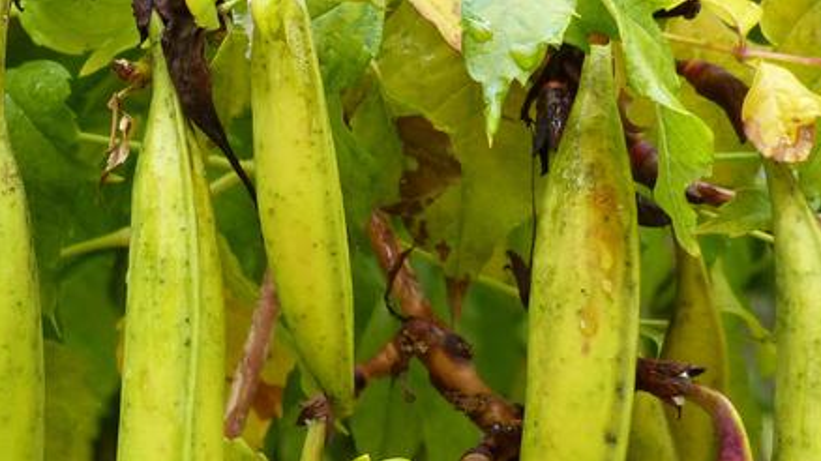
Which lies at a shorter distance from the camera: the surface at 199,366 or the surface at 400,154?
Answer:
the surface at 199,366
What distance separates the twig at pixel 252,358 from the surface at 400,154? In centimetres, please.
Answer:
5.8 cm
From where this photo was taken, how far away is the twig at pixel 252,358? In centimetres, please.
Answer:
45.4 cm
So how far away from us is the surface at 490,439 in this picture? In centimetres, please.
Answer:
44.0 cm
